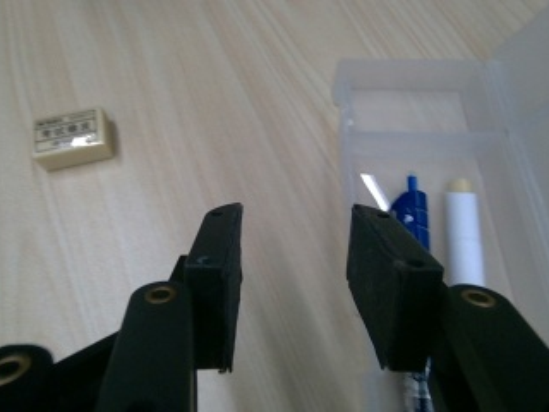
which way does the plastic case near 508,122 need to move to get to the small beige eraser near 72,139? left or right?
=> Left.
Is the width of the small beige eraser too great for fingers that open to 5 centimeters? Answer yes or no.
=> No.
